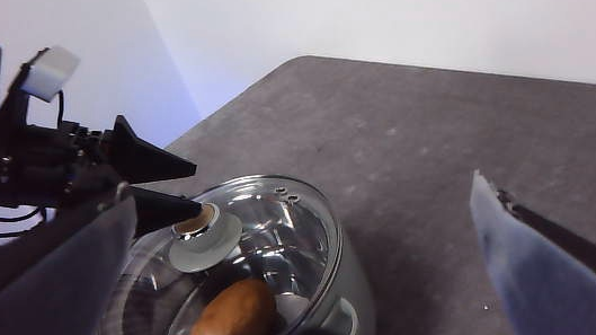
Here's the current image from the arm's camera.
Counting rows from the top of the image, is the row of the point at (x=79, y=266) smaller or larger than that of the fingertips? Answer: larger
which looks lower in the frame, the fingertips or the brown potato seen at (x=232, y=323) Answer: the brown potato seen at (x=232, y=323)
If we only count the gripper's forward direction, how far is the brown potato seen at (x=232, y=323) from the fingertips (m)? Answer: 0.241
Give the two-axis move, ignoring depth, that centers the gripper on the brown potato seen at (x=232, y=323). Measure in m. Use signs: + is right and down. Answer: -0.066, +0.283
